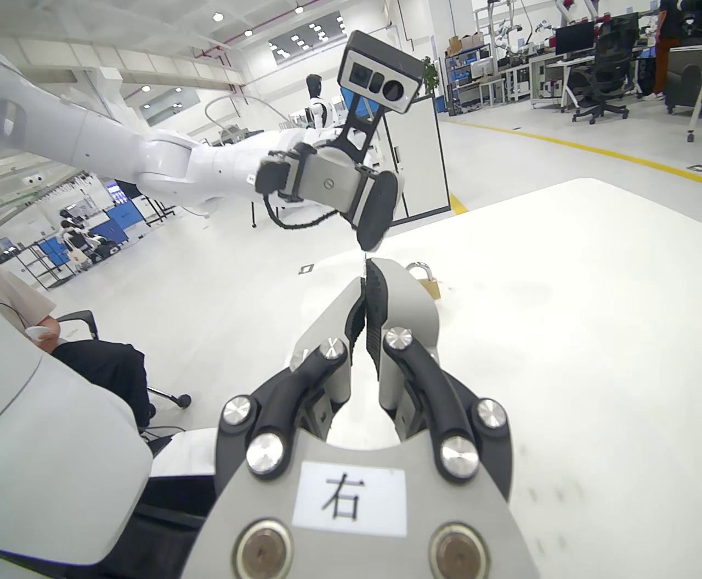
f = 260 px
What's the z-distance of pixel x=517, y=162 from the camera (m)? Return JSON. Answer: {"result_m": 2.8}
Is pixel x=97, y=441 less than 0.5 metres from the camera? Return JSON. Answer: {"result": true}
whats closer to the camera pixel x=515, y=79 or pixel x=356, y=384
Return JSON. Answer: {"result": "pixel x=356, y=384"}
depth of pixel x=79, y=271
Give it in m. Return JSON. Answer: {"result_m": 4.7}
